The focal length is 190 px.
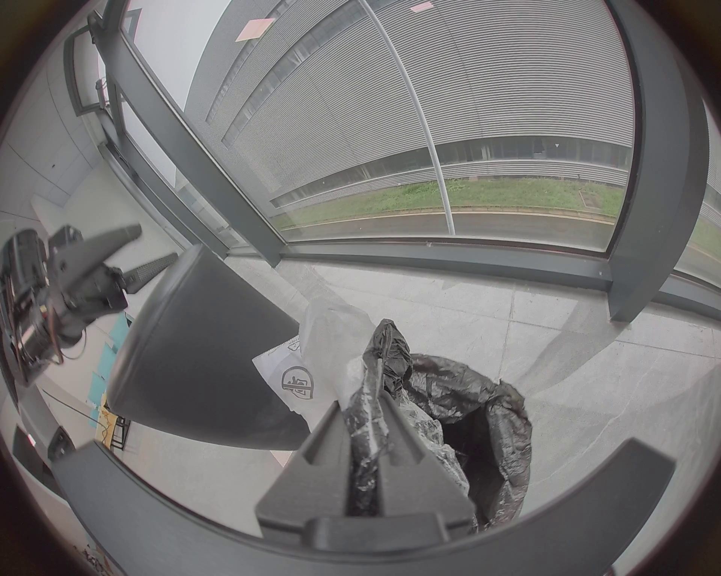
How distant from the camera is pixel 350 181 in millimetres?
566

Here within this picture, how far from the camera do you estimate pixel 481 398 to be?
149 mm

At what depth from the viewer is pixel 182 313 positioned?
0.593 ft

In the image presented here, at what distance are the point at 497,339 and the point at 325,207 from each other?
703mm

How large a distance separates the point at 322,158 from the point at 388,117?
0.833ft

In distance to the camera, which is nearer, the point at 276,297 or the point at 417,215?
the point at 417,215

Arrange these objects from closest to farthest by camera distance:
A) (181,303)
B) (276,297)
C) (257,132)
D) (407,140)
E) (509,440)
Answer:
(509,440)
(181,303)
(407,140)
(257,132)
(276,297)

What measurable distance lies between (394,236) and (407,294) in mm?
219

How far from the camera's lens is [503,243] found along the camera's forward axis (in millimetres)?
441

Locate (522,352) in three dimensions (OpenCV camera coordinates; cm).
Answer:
(34.8, 13.2, 32.8)

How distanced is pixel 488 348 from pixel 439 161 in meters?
0.44

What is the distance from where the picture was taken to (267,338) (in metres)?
0.30

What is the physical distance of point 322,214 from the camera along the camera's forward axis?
75.8 cm

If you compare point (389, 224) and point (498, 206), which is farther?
point (389, 224)

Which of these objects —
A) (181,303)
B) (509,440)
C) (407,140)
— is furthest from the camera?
(407,140)

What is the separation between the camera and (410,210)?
0.55 metres

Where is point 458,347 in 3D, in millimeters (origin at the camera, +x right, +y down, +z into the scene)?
(227, 132, 406)

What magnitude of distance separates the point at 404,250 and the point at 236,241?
1718mm

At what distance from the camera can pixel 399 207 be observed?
0.56 m

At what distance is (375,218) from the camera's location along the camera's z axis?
2.119 ft

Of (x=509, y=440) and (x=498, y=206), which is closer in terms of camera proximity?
(x=509, y=440)

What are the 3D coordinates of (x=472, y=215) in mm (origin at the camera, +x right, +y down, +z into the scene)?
(300, -195, 452)

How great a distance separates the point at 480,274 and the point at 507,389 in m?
0.40
